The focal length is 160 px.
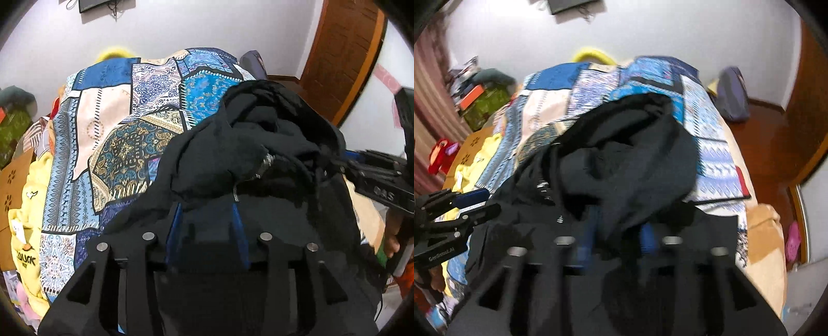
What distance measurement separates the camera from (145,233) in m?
0.07

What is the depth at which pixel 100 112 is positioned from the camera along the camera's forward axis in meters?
0.34

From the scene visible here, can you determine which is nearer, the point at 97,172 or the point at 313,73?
the point at 97,172

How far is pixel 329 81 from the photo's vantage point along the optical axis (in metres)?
1.17

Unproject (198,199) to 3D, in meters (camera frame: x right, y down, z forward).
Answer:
(-0.010, 0.038, 0.175)

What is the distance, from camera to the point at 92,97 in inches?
13.14

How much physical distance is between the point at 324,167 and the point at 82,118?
0.52 m

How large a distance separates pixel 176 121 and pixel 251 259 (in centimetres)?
27.6

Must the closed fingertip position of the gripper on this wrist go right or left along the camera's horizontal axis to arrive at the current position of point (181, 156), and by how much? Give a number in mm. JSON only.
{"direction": "left", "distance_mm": 31}

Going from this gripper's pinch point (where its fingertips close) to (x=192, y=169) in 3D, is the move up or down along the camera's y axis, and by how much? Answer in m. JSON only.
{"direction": "up", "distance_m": 0.031}

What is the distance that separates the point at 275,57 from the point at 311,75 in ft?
1.71

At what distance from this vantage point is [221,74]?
43.1 centimetres

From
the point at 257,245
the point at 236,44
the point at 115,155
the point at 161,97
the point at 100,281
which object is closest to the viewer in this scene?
the point at 100,281

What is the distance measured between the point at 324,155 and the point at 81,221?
0.43 metres

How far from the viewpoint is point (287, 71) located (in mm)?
1528

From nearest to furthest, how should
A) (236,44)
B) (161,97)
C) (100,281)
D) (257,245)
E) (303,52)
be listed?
1. (100,281)
2. (257,245)
3. (161,97)
4. (236,44)
5. (303,52)

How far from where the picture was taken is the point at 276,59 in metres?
1.34

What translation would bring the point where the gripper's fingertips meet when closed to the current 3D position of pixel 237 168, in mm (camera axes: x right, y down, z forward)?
(30, -33, 28)

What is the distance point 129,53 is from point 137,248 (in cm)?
133.6

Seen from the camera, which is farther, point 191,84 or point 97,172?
point 191,84

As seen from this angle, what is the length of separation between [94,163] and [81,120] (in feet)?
0.52

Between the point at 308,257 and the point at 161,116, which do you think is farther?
the point at 161,116

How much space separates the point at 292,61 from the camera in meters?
1.40

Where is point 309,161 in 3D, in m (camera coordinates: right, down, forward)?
(0.122, -0.005, 0.162)

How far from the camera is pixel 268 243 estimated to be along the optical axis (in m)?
0.07

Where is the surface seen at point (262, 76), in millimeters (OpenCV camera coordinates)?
(477, -785, 1165)

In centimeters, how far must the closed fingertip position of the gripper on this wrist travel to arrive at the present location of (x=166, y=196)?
6.2
